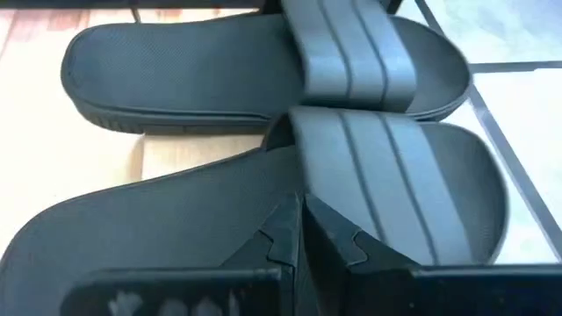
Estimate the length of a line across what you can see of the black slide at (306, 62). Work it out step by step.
Real size ≈ 26.4 cm
Edge pixels: (61, 77), (461, 54)
Size in pixels = √((461 − 61)² + (77 − 54)²) = 401 px
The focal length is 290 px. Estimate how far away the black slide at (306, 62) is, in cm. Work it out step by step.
Depth = focal length × real size ÷ size in pixels = 290 × 26.4 ÷ 401 = 19.1 cm
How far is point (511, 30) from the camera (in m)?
1.754
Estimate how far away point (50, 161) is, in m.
0.220
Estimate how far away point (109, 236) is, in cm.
13.5
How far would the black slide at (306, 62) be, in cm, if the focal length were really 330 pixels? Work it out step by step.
Depth = focal length × real size ÷ size in pixels = 330 × 26.4 ÷ 401 = 21.7 cm
